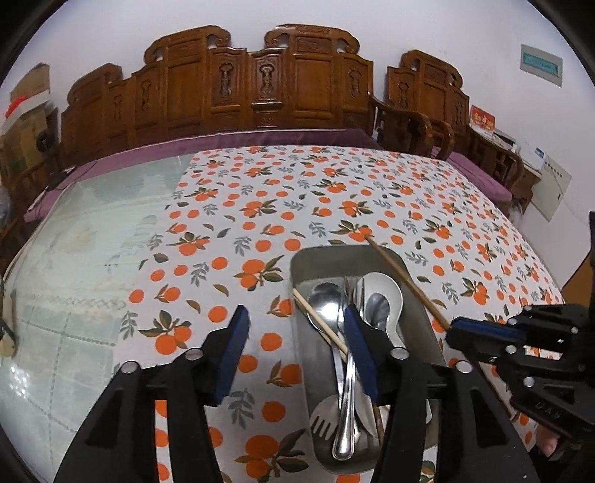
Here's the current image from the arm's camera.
**Question:** What is the distance between the camera and the metal tray near x=305, y=268 (millimeters)? No need to be exact.
**Answer:** 248 mm.

**Question:** How far from the camera would you say the surface at x=175, y=216 is (millimeters)? No need to be exact.
**Answer:** 348 mm.

**Question:** Is the surface at x=140, y=92 farther from the camera than the surface at x=212, y=364, or is it the other way around?
**Answer:** The surface at x=140, y=92.

**Question:** Between the surface at x=200, y=194 and the surface at x=364, y=285, which is nearer the lens?
**Answer:** The surface at x=364, y=285.

**Question:** I need the actual distance from the surface at x=175, y=216 to the metal tray near x=305, y=268, not the on-screen one. (in millimeters) No need to be exact.
**Answer:** 250 mm.

**Question:** Estimate the extra distance from the camera to the surface at x=331, y=186 compared with the surface at x=111, y=297. (in millimeters) No need to be exact.
**Answer:** 201 mm.

**Question:** need distance the surface at x=200, y=194 to the surface at x=331, y=186
(in millimeters) No need to be exact.
**Answer:** 254 mm.

